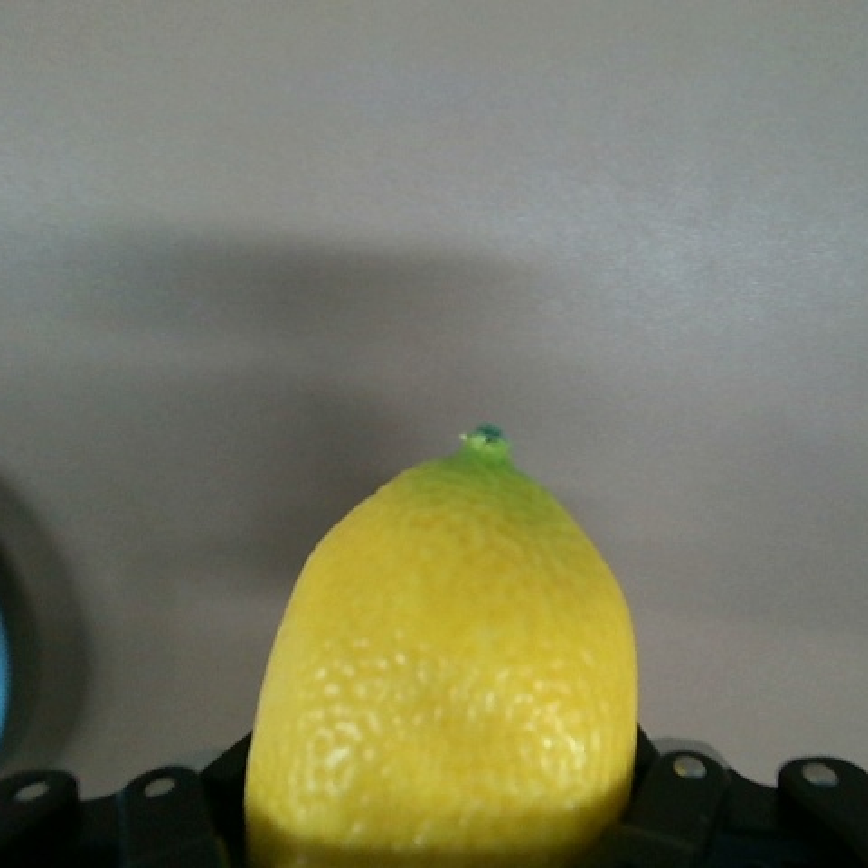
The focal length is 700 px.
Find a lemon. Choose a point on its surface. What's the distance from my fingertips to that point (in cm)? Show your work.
Where the fingertips would meet: pixel (457, 691), depth ≈ 16.4 cm
Lemon: pixel (445, 722), depth ≈ 8.8 cm
Forward = object depth − fingertip depth = 8.8 − 16.4 = -7.6 cm
Right of the fingertips ≈ 0.4 cm
Down from the fingertips ≈ -2.4 cm
Distance = √(forward² + right² + down²) = √((-7.6)² + 0.4² + (-2.4)²) = 8.0 cm
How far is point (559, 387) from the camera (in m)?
0.26
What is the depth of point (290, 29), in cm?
23.6
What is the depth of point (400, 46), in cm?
23.7
